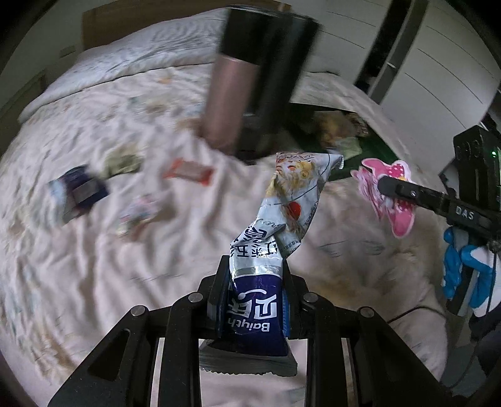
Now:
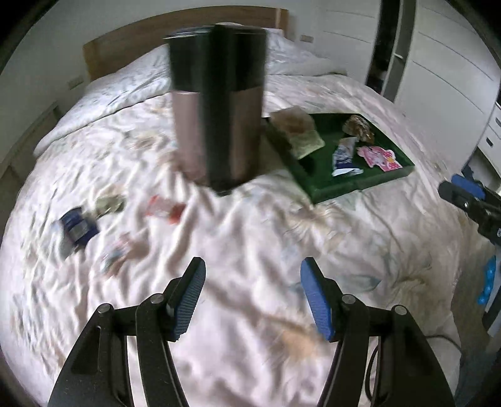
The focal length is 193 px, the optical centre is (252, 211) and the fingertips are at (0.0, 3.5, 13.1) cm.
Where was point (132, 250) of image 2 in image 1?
[157, 211]
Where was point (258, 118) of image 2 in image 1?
[286, 101]
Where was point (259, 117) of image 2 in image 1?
[287, 101]
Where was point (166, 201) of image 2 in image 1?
[193, 164]
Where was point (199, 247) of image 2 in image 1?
[233, 210]
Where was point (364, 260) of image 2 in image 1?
[370, 231]
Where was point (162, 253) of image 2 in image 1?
[193, 215]
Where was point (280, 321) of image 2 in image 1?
[314, 279]
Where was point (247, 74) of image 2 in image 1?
[304, 57]
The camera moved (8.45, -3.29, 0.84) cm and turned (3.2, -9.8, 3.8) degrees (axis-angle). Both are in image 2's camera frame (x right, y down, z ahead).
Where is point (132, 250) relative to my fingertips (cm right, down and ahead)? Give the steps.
Same point in image 1: (157, 211)
Lens distortion: too large to triangulate
Depth by eye ~ 21.6 cm
Right of the camera ~ -15.8 cm
Down from the camera ~ 5.1 cm
From the fingertips = (right, down, depth) - fingertips = (-15.8, 5.1, 21.6) - (0.0, 3.5, 13.1) = (-15.8, 1.6, 8.5) cm
Between the fingers? no
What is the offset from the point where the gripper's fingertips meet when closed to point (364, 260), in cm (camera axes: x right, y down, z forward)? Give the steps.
Same point in image 1: (370, 231)
Lens distortion: too large to triangulate
Depth by eye ~ 21.8 cm
Right of the camera ~ 14.8 cm
Down from the camera ~ 6.5 cm
From the fingertips = (right, down, depth) - fingertips = (14.8, 6.5, 21.8) - (0.0, 3.5, 13.1) = (14.8, 3.0, 8.7) cm
Between the fingers? no
